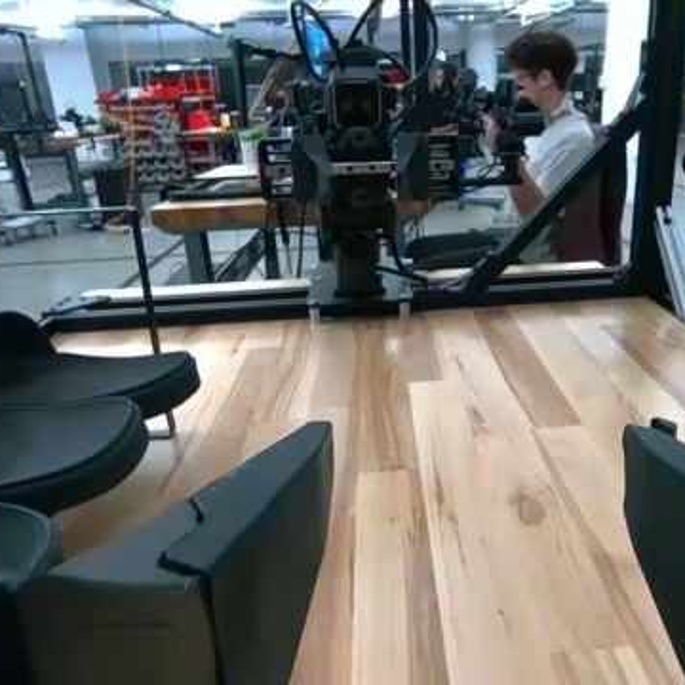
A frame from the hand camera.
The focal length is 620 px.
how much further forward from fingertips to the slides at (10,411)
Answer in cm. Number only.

24.3

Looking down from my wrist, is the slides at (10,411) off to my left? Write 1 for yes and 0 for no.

1

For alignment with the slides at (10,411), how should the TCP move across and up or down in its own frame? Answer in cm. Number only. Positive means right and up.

-27.1, -11.0

